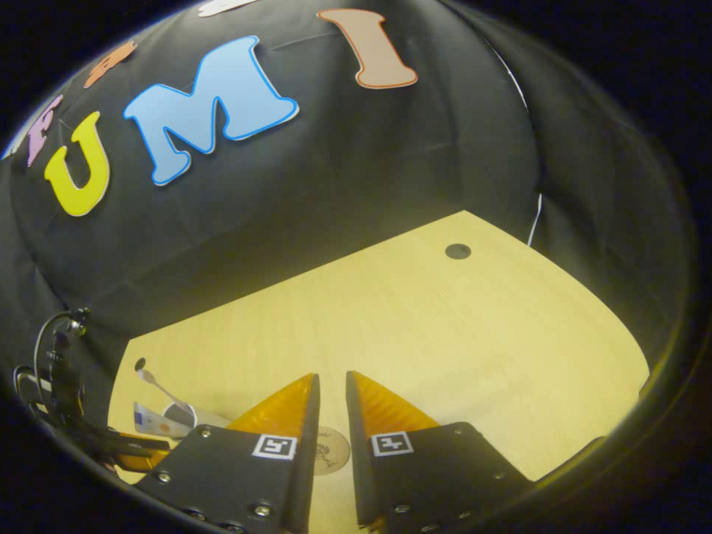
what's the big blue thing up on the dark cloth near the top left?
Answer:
a letter m
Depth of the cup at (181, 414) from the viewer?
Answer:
It's roughly 18.4 centimeters from the lens.
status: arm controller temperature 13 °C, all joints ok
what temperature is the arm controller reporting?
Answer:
it's reporting 13 °C.
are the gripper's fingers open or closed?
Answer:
they're open, with a gap between them.
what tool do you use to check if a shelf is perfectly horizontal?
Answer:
a spirit level
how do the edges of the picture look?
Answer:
they're dark and curved, like a fisheye lens.
